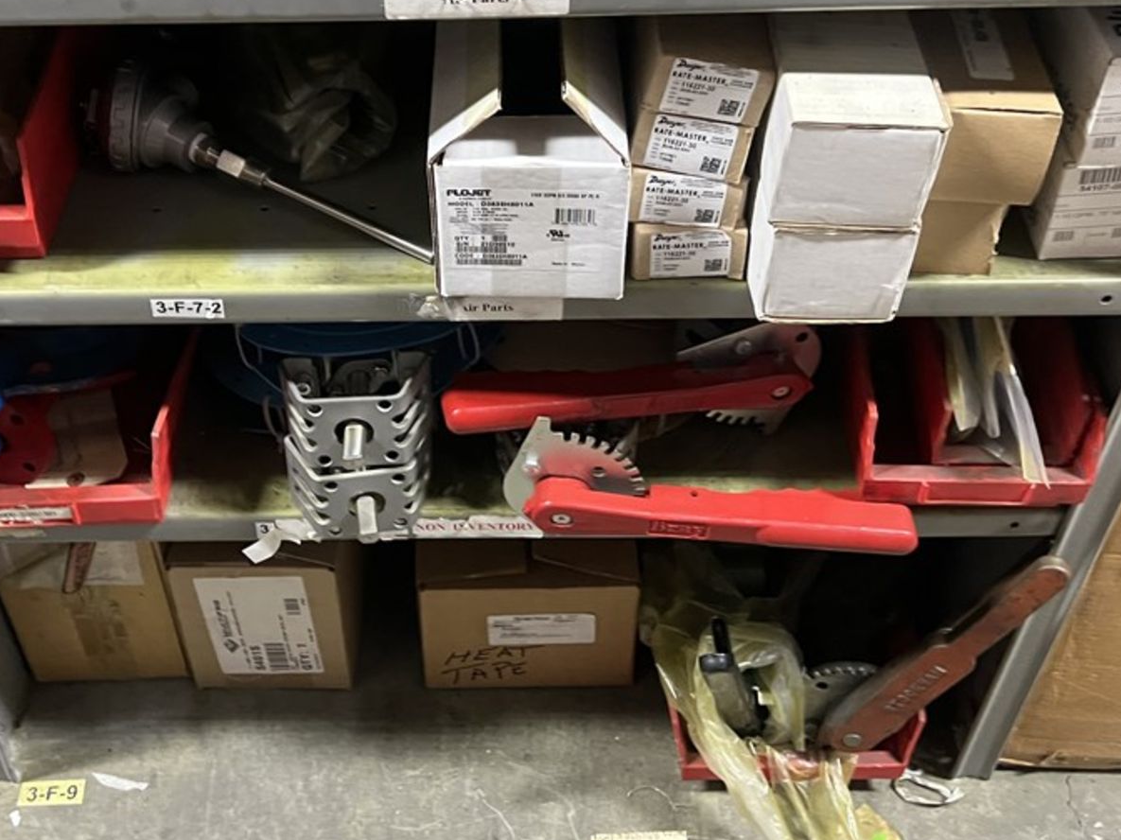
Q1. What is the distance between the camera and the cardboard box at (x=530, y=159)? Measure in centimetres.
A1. That's 109.0 centimetres.

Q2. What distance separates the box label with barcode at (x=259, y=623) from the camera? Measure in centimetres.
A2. Approximately 151.5 centimetres.

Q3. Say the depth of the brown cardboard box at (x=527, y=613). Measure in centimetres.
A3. Maybe 150.0 centimetres.

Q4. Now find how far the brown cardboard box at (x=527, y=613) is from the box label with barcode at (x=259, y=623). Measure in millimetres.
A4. I'd say 227 millimetres.

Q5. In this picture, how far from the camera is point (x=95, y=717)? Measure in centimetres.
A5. Looks like 156.7 centimetres.

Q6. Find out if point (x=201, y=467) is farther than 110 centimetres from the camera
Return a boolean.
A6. true

